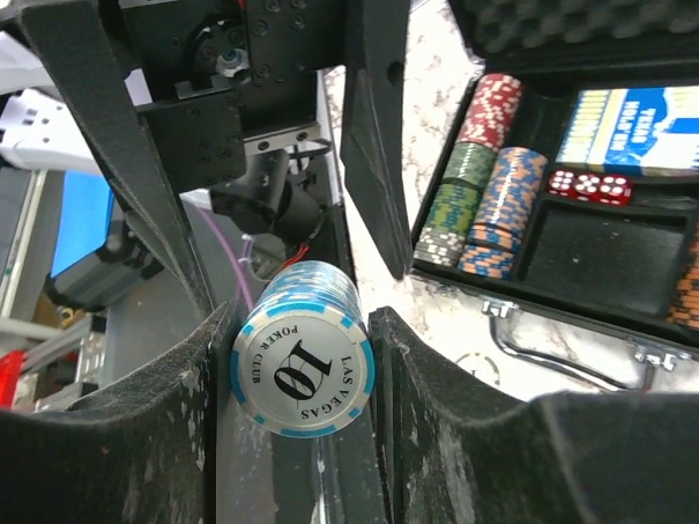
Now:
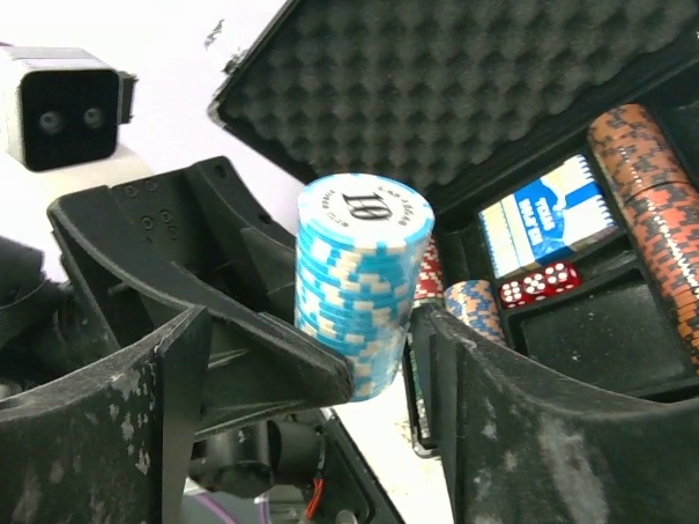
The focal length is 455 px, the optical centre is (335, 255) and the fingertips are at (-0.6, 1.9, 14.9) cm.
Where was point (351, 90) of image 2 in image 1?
out of view
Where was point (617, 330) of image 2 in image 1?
[627, 257]
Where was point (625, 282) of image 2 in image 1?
[665, 224]
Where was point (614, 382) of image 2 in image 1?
[590, 293]
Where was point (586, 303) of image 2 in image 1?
[617, 223]
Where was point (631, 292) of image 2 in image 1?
[664, 234]
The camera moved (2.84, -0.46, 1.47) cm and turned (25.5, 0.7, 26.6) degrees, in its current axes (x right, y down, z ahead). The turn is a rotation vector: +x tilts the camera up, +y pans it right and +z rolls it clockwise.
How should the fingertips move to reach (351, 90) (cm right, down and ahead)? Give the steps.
Match in image 1: out of view, so can't triangulate
Depth by eye ≈ 35.1 cm
Right of the camera = (x − centre x) × depth / focal length = (351 − 335) × 35.1 / 455 = 1.2 cm
Down from the camera = (y − centre y) × depth / focal length = (90 − 255) × 35.1 / 455 = -12.7 cm
From the fingertips = (right, down, depth) − fingertips = (1.2, -12.7, 35.1) − (-0.6, 1.9, 14.9) = (1.8, -14.6, 20.2) cm
Would the fingertips close on that exact spot? no
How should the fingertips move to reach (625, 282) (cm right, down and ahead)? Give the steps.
Match in image 1: (665, 224)
Lens distortion: small
Without the rotation = (665, 224) rotated by (-25.5, -0.7, -26.6) degrees = (653, 278)
Parallax in x = 653 − 625 = 28 px
Pixels from centre = 653 − 335 = 318 px
Depth = (focal length × move right − pixels from centre × move ahead) / parallax = (455 × 2.84 − 318 × 1.47) / 28 = (1292.2 − 467.46) / 28 = 824.74 / 28 = 29.5 cm
Right of the camera ≈ 19.1 cm
Down from the camera ≈ 1.8 cm
From the fingertips = (right, down, depth) − fingertips = (19.1, 1.8, 29.5) − (-0.6, 1.9, 14.9) = (19.7, -0.1, 14.6) cm
Would the fingertips close on that exact spot? no
